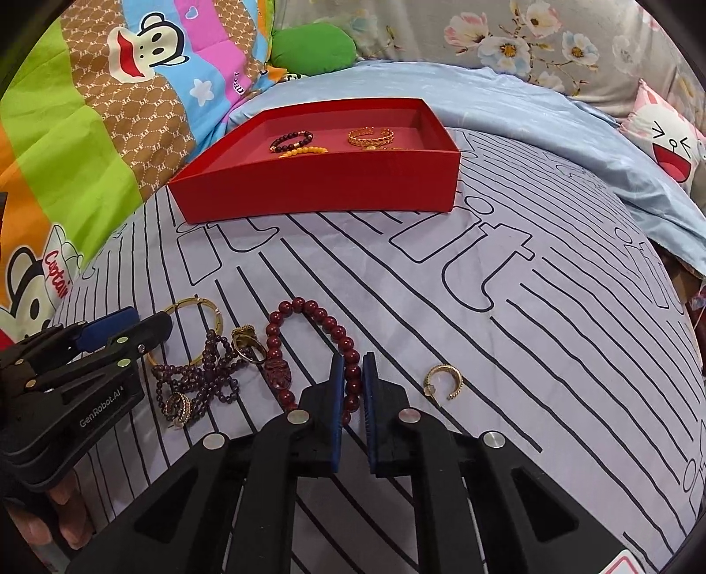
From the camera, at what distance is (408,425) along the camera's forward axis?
0.243 feet

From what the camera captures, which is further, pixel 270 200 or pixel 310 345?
pixel 270 200

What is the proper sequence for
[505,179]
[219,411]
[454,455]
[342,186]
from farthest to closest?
[505,179], [342,186], [219,411], [454,455]

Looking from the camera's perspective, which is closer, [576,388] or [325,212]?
[576,388]

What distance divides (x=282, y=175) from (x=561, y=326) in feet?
0.69

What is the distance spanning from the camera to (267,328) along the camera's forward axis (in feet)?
0.46

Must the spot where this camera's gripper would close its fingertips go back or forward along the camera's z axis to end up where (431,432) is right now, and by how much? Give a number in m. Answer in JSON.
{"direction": "back", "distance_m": 0.059}

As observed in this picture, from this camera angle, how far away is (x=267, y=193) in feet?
0.64

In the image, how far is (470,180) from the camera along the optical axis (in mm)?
228

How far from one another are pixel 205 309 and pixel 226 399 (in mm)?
67

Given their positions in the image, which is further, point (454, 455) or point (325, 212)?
point (325, 212)

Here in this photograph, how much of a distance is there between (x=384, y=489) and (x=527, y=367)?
0.296 feet

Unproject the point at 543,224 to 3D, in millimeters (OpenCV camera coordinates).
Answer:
(159, -61, 184)

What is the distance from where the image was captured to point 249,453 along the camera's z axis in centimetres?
6.6

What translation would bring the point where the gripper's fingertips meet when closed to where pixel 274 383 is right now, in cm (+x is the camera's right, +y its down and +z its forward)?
(-3.9, 0.4, -0.8)

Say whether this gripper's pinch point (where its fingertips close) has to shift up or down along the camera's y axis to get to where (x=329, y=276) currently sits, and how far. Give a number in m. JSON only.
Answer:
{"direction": "up", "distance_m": 0.049}

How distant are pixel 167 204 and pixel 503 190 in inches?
14.82

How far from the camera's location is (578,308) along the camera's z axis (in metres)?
0.13

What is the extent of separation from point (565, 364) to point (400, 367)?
9.3 cm

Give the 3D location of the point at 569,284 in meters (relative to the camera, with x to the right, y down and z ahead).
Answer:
(0.146, -0.009, 0.143)

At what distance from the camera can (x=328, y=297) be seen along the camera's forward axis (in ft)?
0.51

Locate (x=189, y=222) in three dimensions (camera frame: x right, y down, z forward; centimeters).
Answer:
(-15.6, -7.1, 22.0)

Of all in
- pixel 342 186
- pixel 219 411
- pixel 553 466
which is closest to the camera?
pixel 553 466

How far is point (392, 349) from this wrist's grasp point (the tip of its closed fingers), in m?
0.02

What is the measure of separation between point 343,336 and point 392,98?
1.146 feet

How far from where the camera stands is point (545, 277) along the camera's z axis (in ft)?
0.49

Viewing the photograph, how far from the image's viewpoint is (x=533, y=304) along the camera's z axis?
0.14m
